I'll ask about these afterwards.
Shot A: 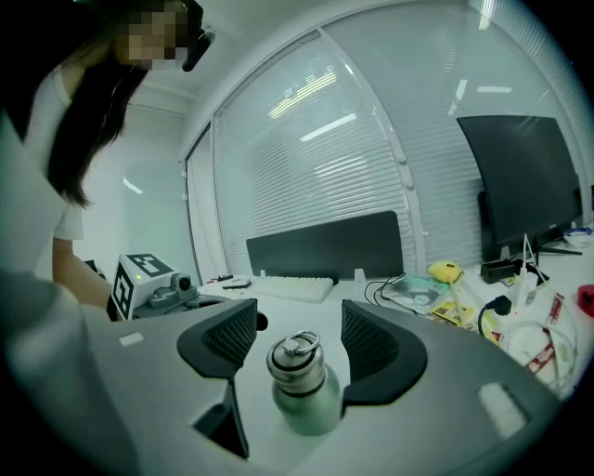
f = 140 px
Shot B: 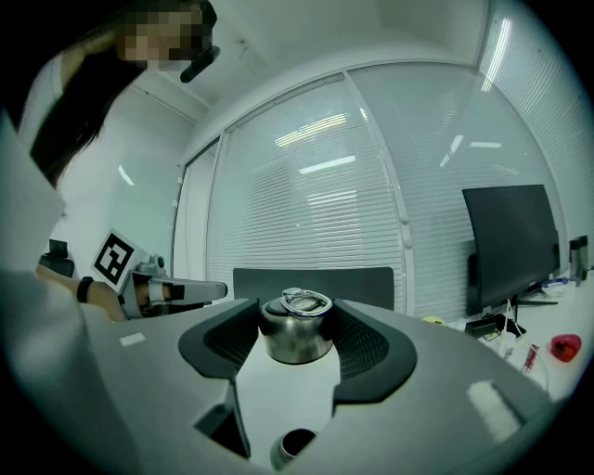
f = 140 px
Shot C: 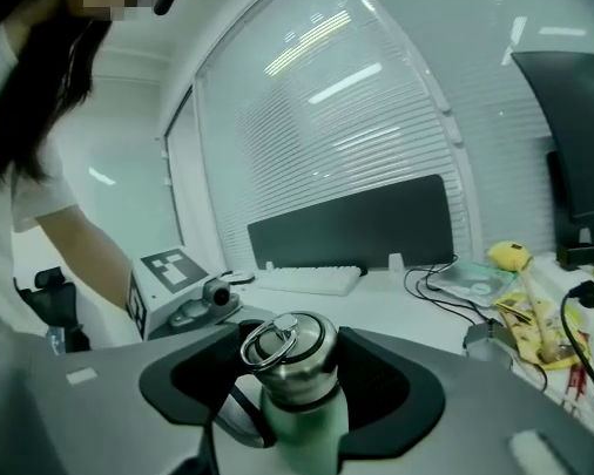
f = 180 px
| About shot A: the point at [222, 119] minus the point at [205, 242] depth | -61.1 cm. |
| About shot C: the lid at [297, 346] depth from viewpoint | 7.5 cm. |
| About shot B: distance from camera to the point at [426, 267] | 40.2 cm. |
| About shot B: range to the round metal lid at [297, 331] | 9.1 cm. |
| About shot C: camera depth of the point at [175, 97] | 124.6 cm. |
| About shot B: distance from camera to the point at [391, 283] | 41.9 cm. |
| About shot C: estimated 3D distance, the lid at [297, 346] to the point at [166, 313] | 11.2 cm. |
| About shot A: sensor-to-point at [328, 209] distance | 58.0 cm. |
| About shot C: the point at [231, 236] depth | 100.1 cm. |
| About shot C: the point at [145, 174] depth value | 146.2 cm. |
